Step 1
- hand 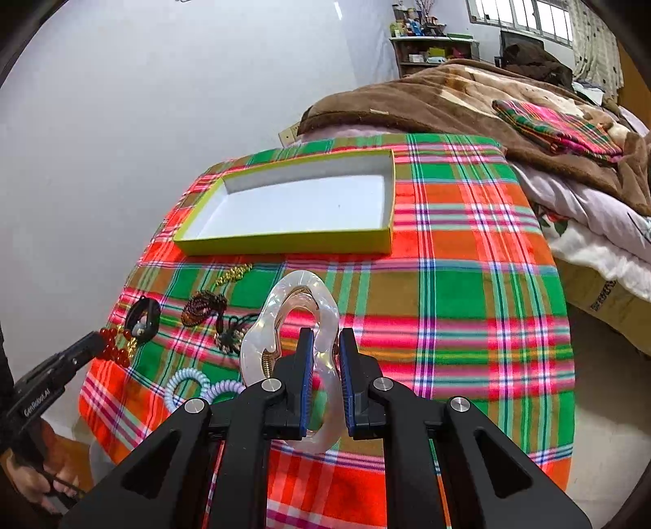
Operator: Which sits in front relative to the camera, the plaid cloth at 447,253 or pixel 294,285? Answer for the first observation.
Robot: Pixel 294,285.
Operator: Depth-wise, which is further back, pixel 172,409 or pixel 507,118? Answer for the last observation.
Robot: Pixel 507,118.
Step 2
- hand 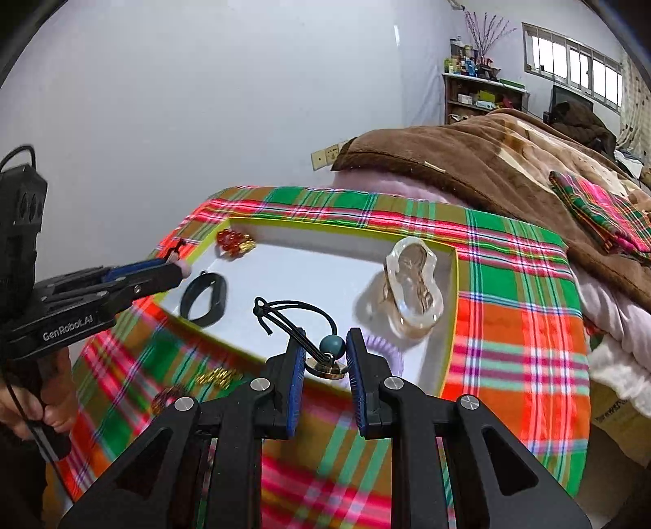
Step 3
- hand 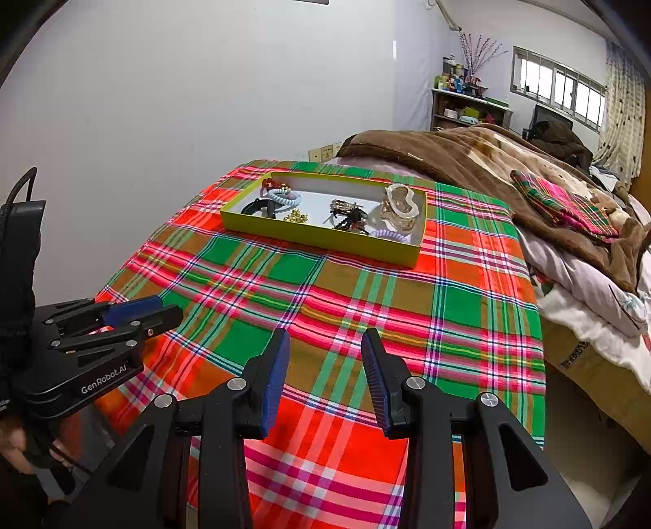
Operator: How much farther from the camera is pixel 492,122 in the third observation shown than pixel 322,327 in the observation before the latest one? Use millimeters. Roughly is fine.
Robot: 1335 millimeters.
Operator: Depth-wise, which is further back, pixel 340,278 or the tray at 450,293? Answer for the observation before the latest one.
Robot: Pixel 340,278.
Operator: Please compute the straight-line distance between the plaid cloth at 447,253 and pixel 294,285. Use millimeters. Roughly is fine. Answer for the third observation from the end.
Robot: Approx. 151 millimeters.
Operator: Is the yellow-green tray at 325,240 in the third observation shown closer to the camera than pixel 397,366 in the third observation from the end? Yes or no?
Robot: No.
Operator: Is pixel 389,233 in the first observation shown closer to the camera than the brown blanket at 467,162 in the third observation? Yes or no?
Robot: Yes.
